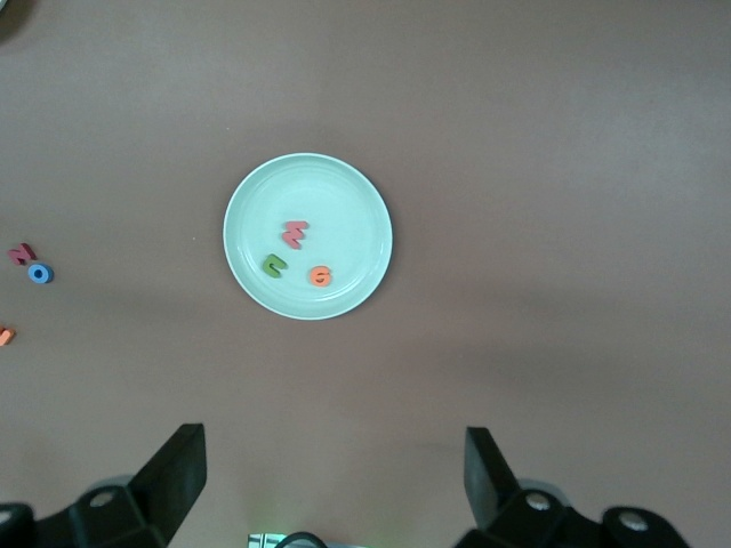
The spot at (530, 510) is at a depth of 0.101m.
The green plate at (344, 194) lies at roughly 0.523m from the camera.
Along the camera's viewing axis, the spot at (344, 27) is 0.487m out.
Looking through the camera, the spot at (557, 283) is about 0.554m away.
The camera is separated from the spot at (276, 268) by 0.549m.
